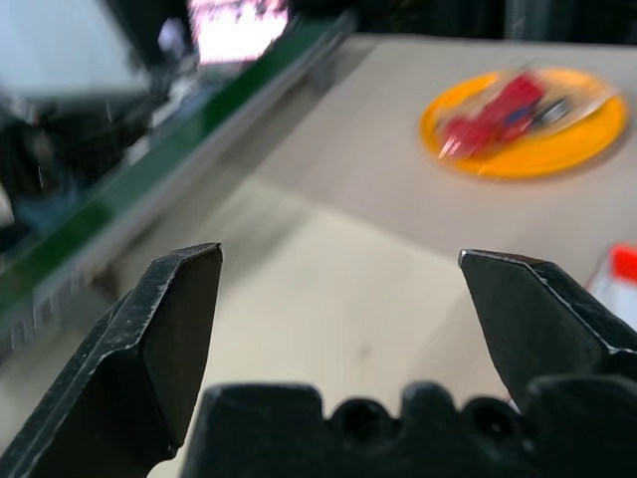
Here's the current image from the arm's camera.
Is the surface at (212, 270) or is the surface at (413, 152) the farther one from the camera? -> surface at (413, 152)
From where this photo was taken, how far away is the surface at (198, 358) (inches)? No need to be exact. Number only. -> 3
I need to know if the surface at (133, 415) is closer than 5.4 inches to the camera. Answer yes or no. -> yes
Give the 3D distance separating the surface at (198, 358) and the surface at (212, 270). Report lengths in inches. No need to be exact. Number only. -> 1
